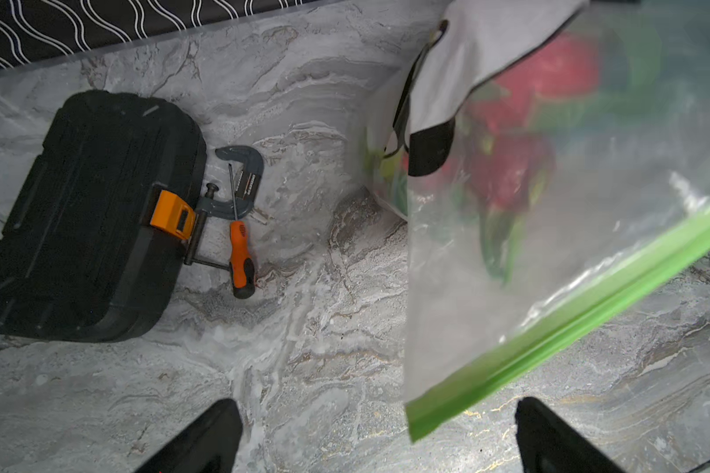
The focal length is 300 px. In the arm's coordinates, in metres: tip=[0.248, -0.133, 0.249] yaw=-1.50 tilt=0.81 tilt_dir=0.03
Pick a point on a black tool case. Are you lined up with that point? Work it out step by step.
Black tool case: pixel (79, 274)
Going straight down, the gripper lands at: (375, 381)
Offset right in the image: about -0.277 m
Offset up in the image: about 0.092 m
Image right, in the arm's axes = (cos(yaw), sin(yaw)) = (cos(-1.50), sin(-1.50)) = (0.071, -0.997)
Image up, in the arm's axes = (-sin(yaw), cos(yaw)) = (0.997, 0.071)
Move = offset right * image right + offset up * image up = -0.277 * (0.071, -0.997) + 0.092 * (0.997, 0.071) = (0.072, 0.283) m
Target = tip + move = (0.248, -0.133) + (0.072, 0.283) = (0.320, 0.150) m
Distance to move = sqrt(0.072^2 + 0.283^2) = 0.292 m
Lined up (within 0.02 m)? 0.292 >= 0.02, so no
